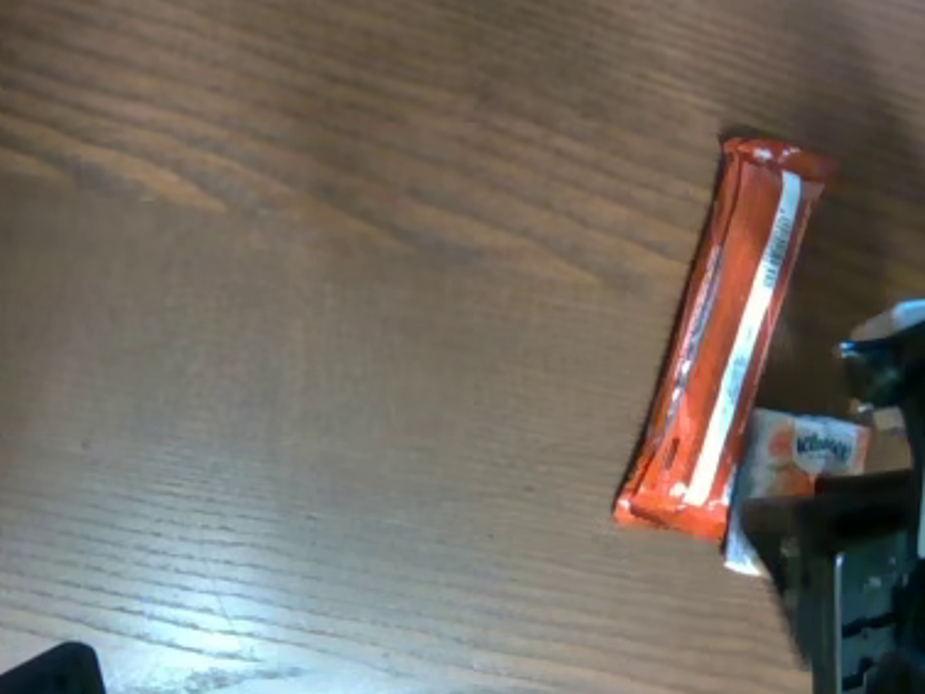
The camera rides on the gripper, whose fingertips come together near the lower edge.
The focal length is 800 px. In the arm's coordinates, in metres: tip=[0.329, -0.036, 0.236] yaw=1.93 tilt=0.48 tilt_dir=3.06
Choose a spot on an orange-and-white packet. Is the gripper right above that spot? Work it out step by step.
Orange-and-white packet: at (673, 496)
Where the gripper would land: (348, 475)
Offset right in the image ~ 0.140 m
Offset up in the image ~ -0.010 m
Image right, in the arm's axes = (cos(yaw), sin(yaw)) = (cos(1.93), sin(1.93)) = (-0.352, 0.936)
Image up, in the arm's axes = (-sin(yaw), cos(yaw)) = (-0.936, -0.352)
Move = offset right * image right + offset up * image up = 0.140 * (-0.352, 0.936) + (-0.010) * (-0.936, -0.352) = (-0.040, 0.135) m
New position = tip + move = (0.329, -0.036) + (-0.040, 0.135) = (0.289, 0.099) m
Distance to move = sqrt((-0.040)**2 + 0.135**2) = 0.141 m
Lined up (within 0.02 m)? 0.141 >= 0.02, so no
